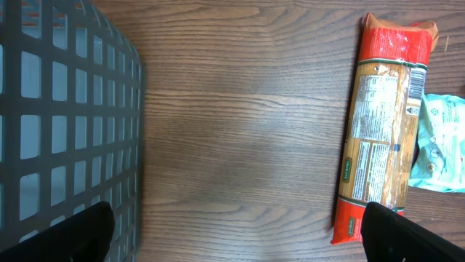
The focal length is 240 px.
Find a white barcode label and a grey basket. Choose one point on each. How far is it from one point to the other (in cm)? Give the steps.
White barcode label: at (418, 72), depth ~ 29.0 cm
Grey basket: at (71, 86), depth ~ 19.1 cm
Difference across the image ~ 36.4 cm
Depth difference = 29.0 - 19.1 = 9.9 cm
Straight-line distance = sqrt(difference across the image**2 + depth difference**2) = sqrt(36.4**2 + 9.9**2) = 37.7 cm
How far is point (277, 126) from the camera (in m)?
0.341
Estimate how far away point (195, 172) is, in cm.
35.6
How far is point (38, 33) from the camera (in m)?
0.156
